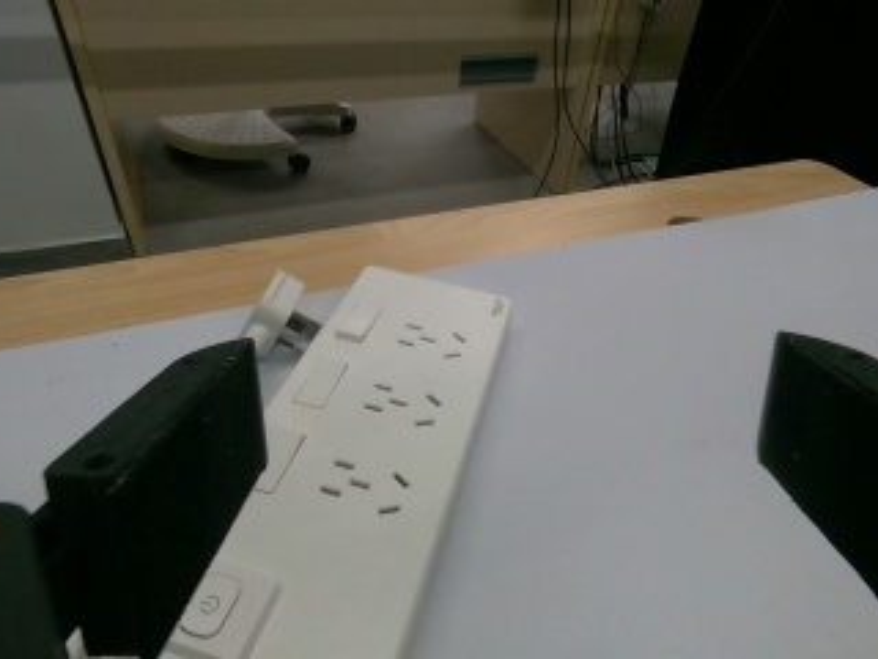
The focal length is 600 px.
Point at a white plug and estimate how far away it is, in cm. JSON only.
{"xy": [278, 314], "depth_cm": 28.8}
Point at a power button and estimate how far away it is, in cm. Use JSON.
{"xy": [209, 605], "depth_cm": 18.6}
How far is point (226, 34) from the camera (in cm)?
122.0
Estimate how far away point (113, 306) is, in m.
0.361
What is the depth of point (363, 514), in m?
0.217
